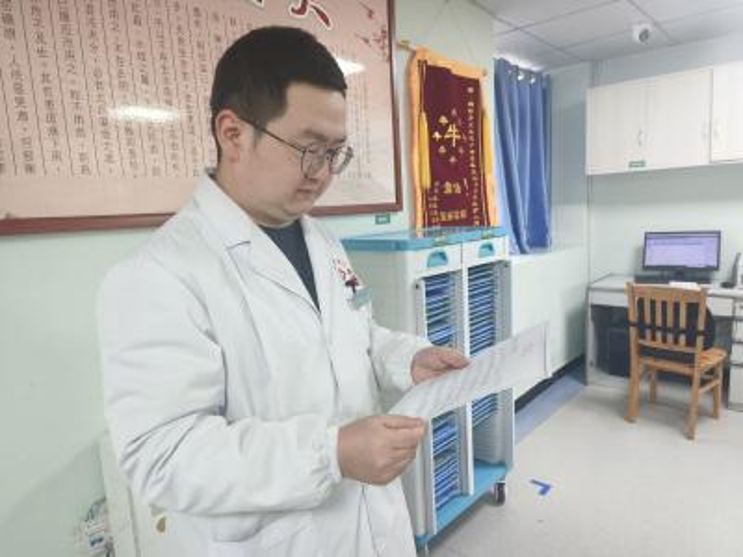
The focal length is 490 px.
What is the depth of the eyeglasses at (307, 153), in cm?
69.0
